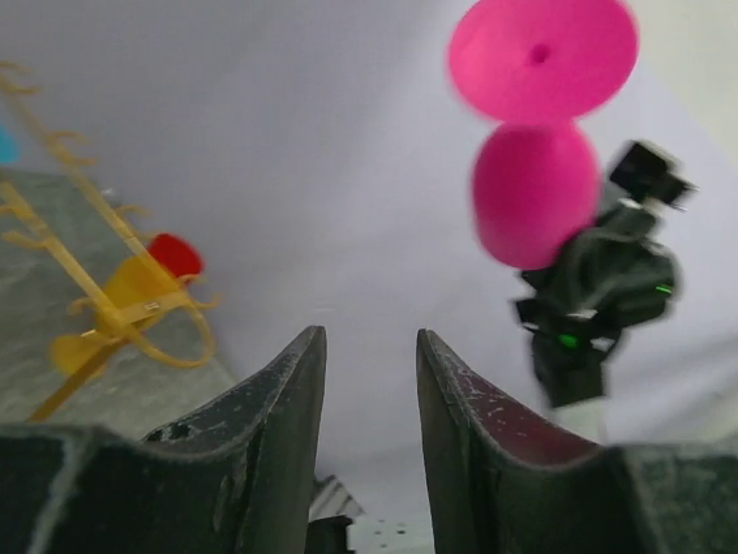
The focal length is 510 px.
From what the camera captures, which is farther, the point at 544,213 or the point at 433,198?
the point at 433,198

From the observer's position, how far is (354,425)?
3.079 ft

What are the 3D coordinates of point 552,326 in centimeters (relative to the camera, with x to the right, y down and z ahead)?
(17.0, 4.6, 47.0)

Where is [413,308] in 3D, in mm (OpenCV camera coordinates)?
(79, 54, 890)

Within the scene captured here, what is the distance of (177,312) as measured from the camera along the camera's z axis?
931 mm

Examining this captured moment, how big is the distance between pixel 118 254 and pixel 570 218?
0.832 m

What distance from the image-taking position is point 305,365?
112mm

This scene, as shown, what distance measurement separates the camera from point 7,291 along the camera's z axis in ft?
2.223

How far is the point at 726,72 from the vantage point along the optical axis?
0.742 m

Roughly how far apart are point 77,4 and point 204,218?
0.407 meters

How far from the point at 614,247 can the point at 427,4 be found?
0.641 metres

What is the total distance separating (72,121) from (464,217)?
0.669 m

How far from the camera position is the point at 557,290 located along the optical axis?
1.194ft

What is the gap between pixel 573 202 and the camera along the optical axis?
0.285 metres

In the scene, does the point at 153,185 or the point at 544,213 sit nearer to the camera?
the point at 544,213

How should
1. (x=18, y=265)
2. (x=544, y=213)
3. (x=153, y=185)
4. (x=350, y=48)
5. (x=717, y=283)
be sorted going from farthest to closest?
(x=153, y=185) > (x=350, y=48) > (x=717, y=283) > (x=18, y=265) > (x=544, y=213)

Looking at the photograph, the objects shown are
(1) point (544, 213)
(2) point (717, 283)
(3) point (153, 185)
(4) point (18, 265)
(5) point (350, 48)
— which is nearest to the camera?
(1) point (544, 213)

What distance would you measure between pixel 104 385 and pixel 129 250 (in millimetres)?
321

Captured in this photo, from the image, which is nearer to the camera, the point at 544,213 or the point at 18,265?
the point at 544,213

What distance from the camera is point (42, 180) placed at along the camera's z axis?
2.893 feet

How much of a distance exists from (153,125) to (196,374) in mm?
479

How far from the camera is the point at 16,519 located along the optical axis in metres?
0.032

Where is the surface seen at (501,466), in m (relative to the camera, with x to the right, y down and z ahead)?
(0.015, 0.022, 0.058)
